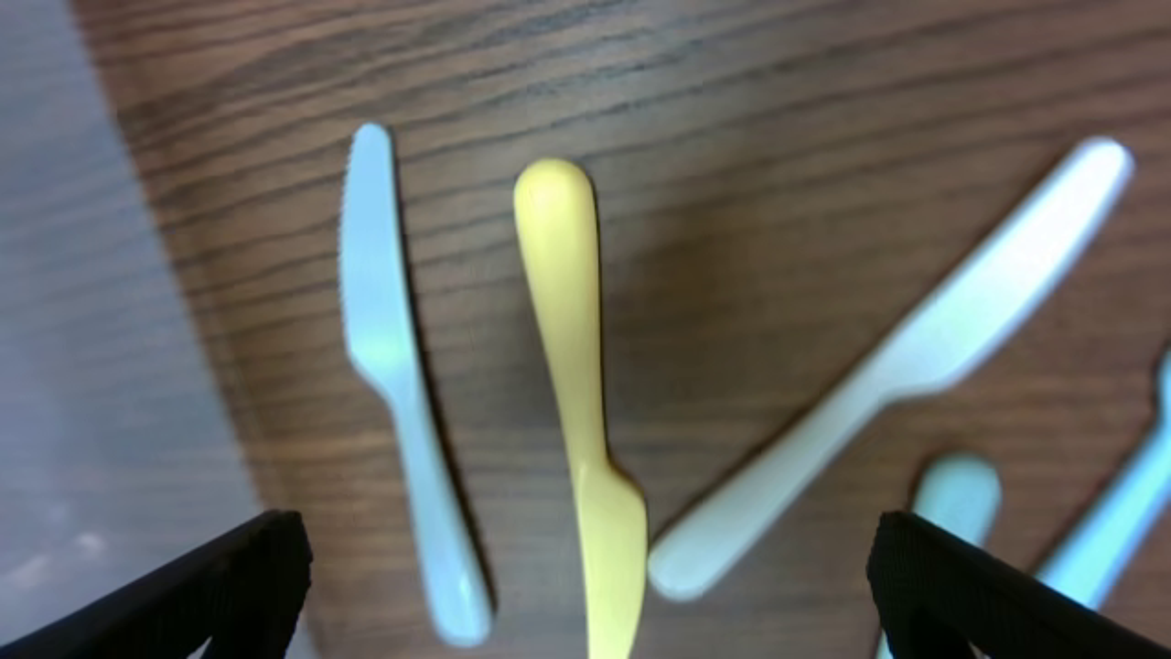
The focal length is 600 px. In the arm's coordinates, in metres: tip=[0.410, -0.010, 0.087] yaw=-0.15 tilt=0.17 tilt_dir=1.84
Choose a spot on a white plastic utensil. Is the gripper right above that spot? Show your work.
White plastic utensil: at (985, 299)
Spot straight below the gripper: (602, 359)
Gap right in the picture ≈ 0.109 m
Gap up in the picture ≈ 0.022 m
Picture right, in the arm's axes = (cos(yaw), sin(yaw)) = (cos(-0.15), sin(-0.15)) = (0.989, -0.149)
Picture up, in the arm's axes = (-sin(yaw), cos(yaw)) = (0.149, 0.989)
Move = gap right × picture right + gap up × picture up = 0.109 × (0.989, -0.149) + 0.022 × (0.149, 0.989) = (0.111, 0.006) m
Goal = tip + move = (0.410, -0.010) + (0.111, 0.006) = (0.521, -0.004) m
Length of the move = √(0.111² + 0.006²) = 0.111 m
Lined up (within 0.02 m)? 0.111 ≥ 0.02, so no
